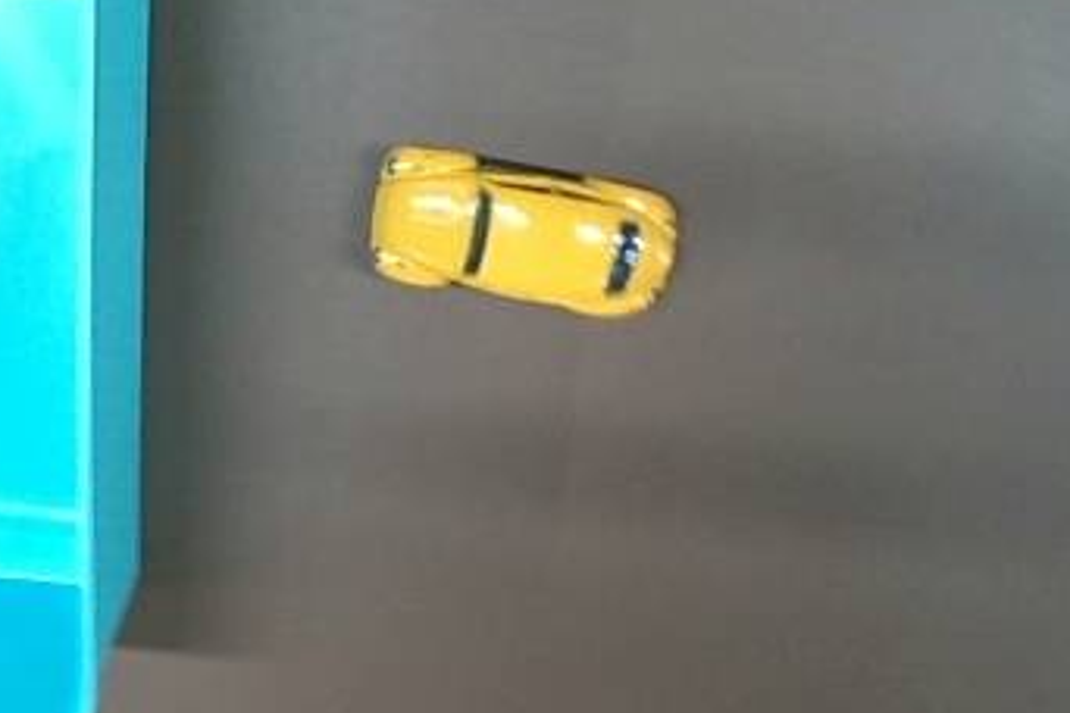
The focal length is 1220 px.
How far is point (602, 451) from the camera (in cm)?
46.0
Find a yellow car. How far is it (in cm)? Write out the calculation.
Location: (570, 242)
Opposite edges: (374, 206), (673, 258)
Span in the image = sqrt((673 - 374)^2 + (258 - 206)^2) = 303 px
Actual span ≈ 10.3 cm
Distance = focal length * actual span / span in the image = 1220 * 10.3 / 303 = 41.5 cm
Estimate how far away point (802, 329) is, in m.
0.442
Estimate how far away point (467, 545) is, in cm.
47.4
